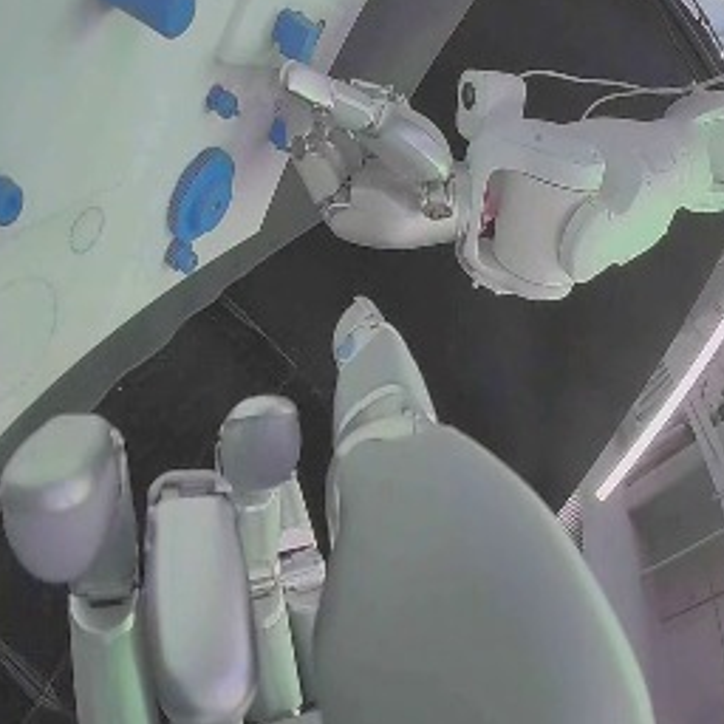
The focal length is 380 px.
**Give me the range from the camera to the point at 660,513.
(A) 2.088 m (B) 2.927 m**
A

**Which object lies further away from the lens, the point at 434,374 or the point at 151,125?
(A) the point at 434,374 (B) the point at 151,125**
A

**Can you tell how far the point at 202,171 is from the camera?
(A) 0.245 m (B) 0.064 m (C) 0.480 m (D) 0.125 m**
A

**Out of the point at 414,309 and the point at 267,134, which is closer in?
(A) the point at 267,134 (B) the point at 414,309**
A

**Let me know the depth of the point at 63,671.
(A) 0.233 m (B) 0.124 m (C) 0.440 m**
C

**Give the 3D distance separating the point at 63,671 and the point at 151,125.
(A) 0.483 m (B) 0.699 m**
B

